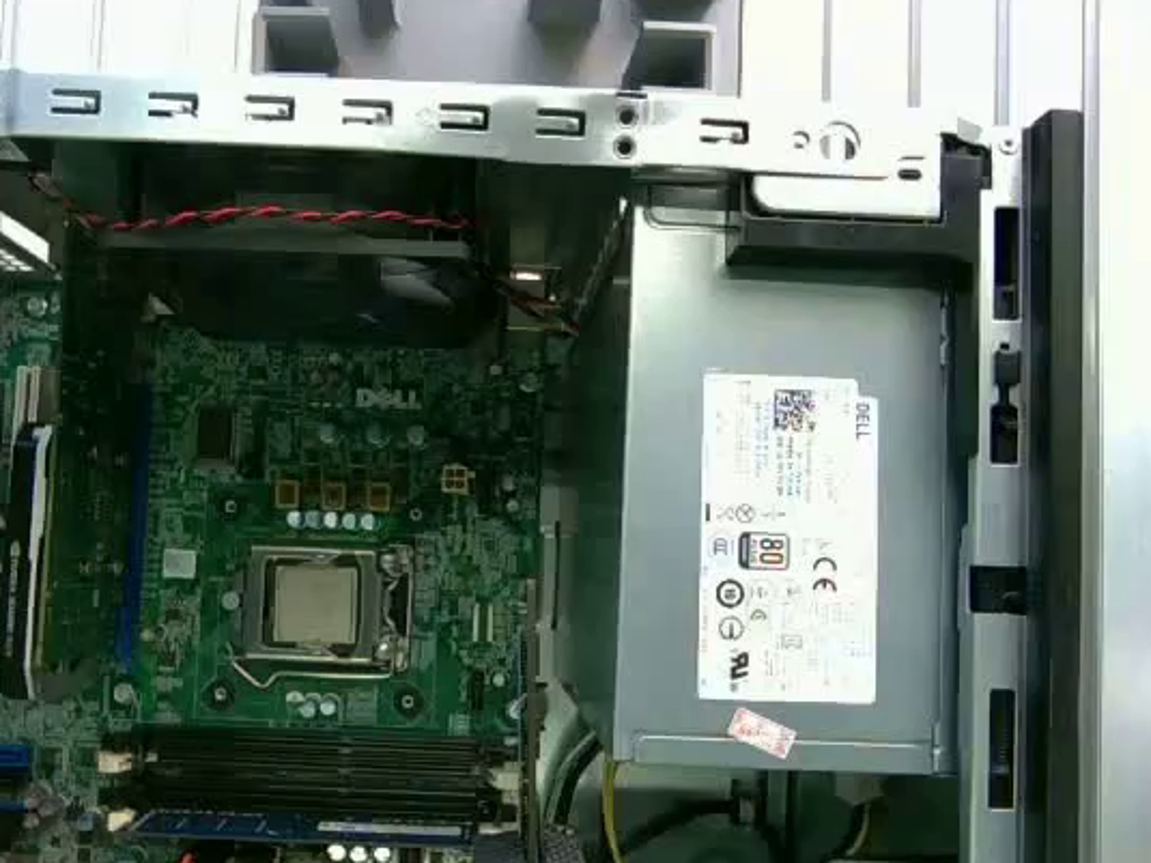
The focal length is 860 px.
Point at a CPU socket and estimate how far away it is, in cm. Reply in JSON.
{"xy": [319, 605], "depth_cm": 33.6}
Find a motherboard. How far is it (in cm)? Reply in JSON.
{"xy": [239, 562], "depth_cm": 34.2}
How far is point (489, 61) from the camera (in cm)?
36.2
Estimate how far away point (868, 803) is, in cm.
26.9
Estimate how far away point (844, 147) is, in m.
0.193
